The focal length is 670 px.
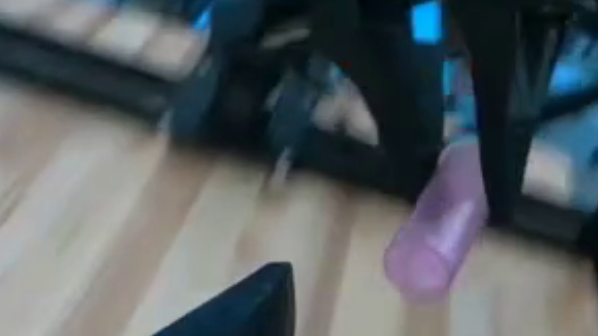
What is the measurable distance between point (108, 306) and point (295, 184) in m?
0.21

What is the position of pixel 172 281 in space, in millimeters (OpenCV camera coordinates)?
(-87, 80, 488)

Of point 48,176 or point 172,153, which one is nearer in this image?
point 48,176

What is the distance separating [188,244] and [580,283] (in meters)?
0.35

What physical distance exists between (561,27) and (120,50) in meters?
0.57

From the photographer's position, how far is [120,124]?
2.027ft

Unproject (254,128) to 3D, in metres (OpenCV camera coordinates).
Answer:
(-0.038, -0.035, 0.615)

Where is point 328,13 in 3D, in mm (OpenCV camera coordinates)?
(11, -52, 226)

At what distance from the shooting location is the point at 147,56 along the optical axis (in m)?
0.71

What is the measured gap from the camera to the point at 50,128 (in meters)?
0.59

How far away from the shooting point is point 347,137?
2.125 feet

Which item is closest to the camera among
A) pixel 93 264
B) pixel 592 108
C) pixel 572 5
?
pixel 572 5

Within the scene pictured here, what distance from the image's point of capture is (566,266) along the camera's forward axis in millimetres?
598

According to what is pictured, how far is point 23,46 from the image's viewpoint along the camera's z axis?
660 mm

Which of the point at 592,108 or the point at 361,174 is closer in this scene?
the point at 592,108

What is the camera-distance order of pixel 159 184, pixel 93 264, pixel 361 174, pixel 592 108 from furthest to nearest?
pixel 361 174, pixel 159 184, pixel 592 108, pixel 93 264

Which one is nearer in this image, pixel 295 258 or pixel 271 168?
pixel 295 258

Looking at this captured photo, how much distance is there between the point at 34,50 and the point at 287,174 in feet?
0.87

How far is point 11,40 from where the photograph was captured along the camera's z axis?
66.0 cm

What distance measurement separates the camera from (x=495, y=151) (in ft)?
0.67

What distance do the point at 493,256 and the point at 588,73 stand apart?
0.18 metres

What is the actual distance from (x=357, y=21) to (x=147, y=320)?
0.30 metres

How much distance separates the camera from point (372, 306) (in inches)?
20.04
